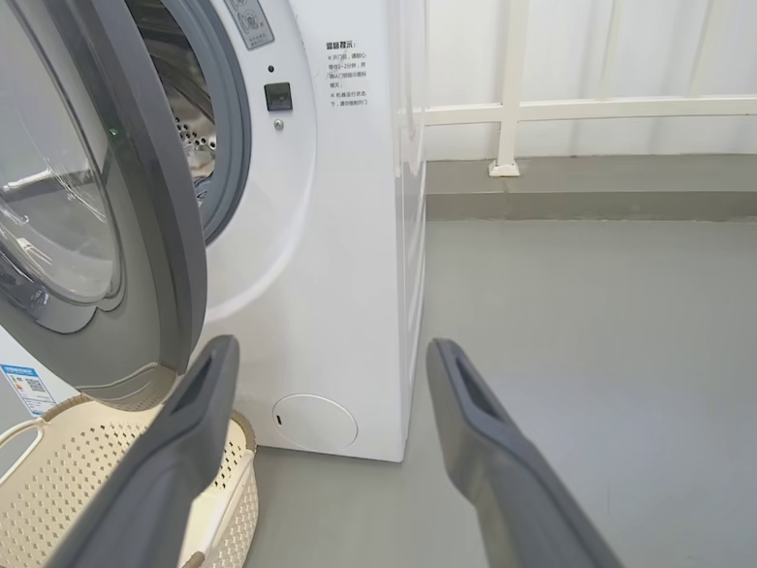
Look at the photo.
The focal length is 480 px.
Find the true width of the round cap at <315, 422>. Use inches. Approximately 3.9 in.
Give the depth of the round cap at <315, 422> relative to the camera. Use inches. Approximately 21.9 in.
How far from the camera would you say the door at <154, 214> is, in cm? Approximately 24.1 cm.
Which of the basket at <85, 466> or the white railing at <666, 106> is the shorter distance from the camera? The basket.
